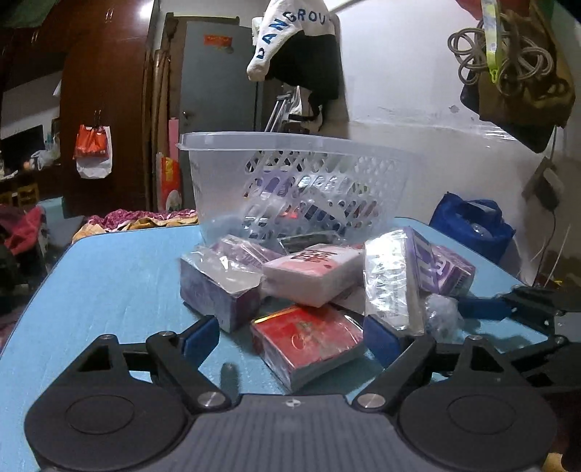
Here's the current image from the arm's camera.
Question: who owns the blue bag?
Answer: Can't tell from the photo.

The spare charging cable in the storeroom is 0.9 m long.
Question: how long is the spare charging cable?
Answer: The spare charging cable is 0.9 m long.

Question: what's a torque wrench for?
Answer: Tightening bolts to a set torque.

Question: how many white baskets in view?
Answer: One.

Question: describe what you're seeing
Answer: A pile of small boxes and packets sits on a blue table in front of a white basket, with black gripper parts in the foreground and hanging clothes and bags behind.

Question: Am I right that the red box near x=309, y=341 is closer to the camera than the spot near x=105, y=91, or not?
Answer: Yes

